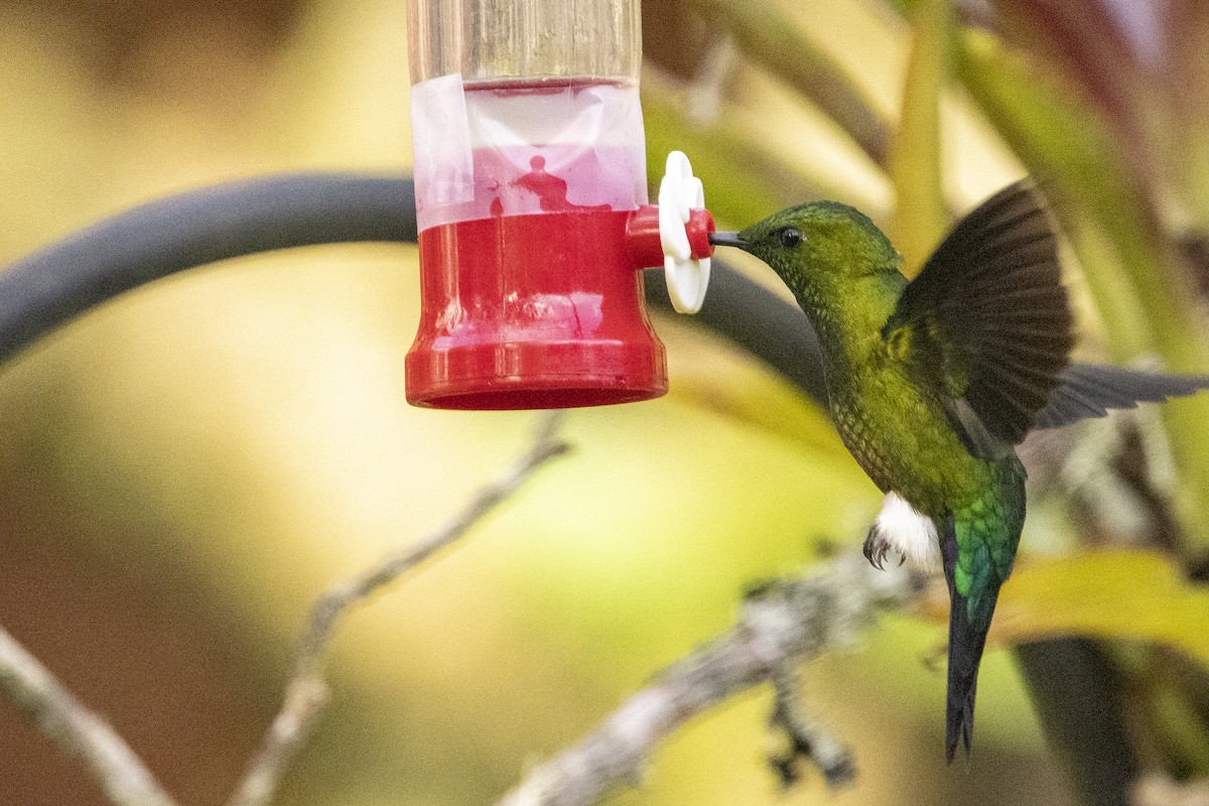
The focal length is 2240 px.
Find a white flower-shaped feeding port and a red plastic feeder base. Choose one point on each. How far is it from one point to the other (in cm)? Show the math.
White flower-shaped feeding port: at (676, 235), depth ≈ 36.3 cm
Red plastic feeder base: at (532, 314), depth ≈ 37.7 cm
Offset across the image ≈ 2.7 cm
Depth offset = 37.7 − 36.3 = 1.4 cm
Distance = √(offset across the image² + depth offset²) = √(2.7² + 1.4²) = 3.0 cm
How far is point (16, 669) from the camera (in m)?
0.372
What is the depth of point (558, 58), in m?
0.418
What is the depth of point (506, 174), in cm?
38.8
